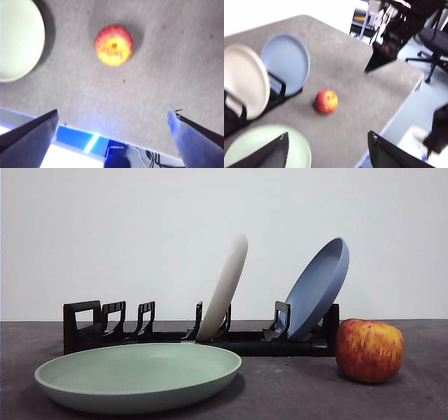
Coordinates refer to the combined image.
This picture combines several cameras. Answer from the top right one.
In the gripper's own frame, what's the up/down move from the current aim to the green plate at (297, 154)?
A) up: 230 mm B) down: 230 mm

B

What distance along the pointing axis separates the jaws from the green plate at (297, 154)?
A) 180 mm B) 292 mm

B

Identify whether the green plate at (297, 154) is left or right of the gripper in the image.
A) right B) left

B

